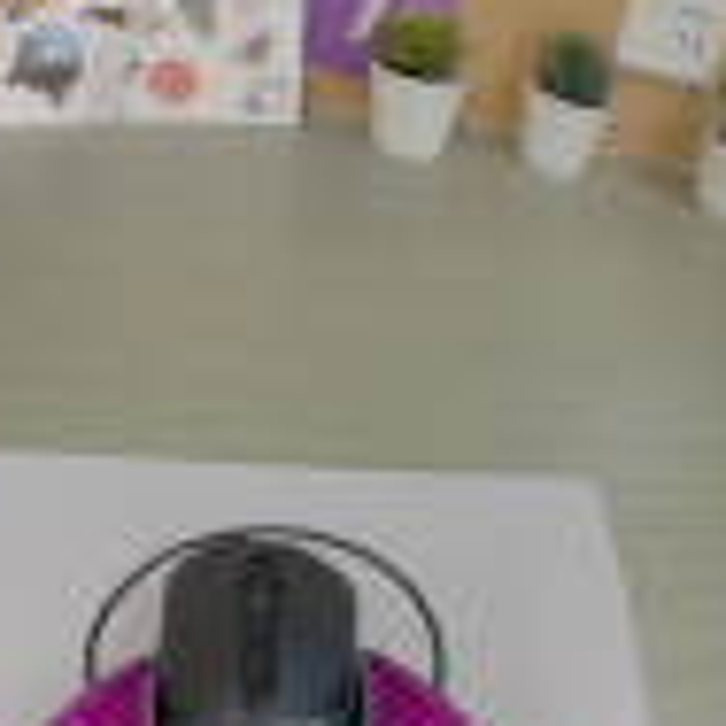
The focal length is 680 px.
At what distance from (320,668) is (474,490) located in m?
0.14

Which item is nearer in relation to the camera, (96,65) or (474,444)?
(474,444)

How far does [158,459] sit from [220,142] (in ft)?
0.79

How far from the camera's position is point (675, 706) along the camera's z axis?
201 millimetres

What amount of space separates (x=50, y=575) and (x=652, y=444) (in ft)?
0.83

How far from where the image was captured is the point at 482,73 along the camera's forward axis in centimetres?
43.3

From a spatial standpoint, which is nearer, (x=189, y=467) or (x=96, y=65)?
(x=189, y=467)

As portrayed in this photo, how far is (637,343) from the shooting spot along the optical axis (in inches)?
12.97

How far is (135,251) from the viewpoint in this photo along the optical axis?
322mm

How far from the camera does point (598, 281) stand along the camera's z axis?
359 millimetres

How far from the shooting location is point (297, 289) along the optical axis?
1.042 ft

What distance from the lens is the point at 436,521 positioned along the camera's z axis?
241 mm

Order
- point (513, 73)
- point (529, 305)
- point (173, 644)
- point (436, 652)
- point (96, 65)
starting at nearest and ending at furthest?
point (173, 644)
point (436, 652)
point (529, 305)
point (96, 65)
point (513, 73)

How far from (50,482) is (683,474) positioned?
0.861 feet

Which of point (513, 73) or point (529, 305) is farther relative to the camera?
point (513, 73)

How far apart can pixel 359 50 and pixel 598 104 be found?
160mm

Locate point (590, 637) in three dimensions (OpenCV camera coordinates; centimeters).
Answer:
(8.4, 9.4, 21.6)

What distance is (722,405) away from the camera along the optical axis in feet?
1.01

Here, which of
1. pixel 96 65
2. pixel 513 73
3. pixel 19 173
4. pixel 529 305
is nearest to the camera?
pixel 529 305

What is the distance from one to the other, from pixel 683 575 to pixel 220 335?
0.724 ft

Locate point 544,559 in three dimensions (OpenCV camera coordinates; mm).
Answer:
(69, 71, 236)

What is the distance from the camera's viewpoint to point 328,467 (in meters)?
0.25

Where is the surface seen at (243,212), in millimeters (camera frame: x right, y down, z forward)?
(-63, -82, 355)
